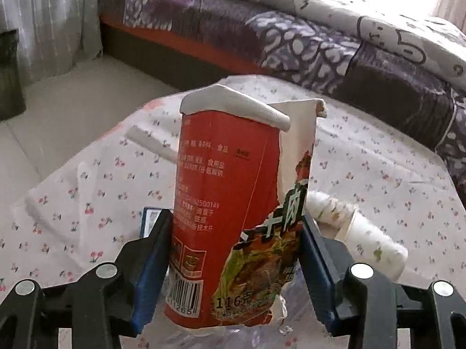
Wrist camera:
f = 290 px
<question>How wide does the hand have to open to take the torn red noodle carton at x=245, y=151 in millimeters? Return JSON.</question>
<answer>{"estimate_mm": 46}</answer>
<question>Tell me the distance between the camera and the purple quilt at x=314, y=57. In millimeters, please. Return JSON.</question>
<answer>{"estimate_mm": 644}</answer>
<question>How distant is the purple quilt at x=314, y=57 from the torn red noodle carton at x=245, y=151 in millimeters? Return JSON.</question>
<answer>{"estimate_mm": 620}</answer>
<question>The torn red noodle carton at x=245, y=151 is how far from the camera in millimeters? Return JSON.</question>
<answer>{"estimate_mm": 92}</answer>
